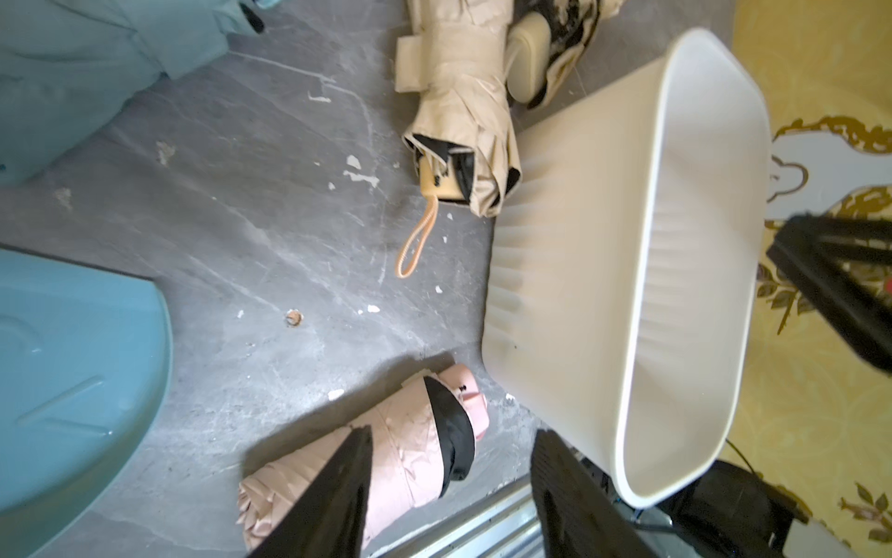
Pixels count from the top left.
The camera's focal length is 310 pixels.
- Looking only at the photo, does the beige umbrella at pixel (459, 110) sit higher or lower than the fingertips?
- In the photo, the beige umbrella at pixel (459, 110) appears higher than the fingertips.
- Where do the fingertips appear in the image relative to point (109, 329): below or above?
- The fingertips appear below point (109, 329) in the image.
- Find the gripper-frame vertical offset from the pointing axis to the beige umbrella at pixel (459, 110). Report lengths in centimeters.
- Shift 8.4 cm up.
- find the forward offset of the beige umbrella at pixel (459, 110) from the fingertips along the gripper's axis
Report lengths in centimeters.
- Looks like 14.2 cm.
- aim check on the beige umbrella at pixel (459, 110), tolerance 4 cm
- No.
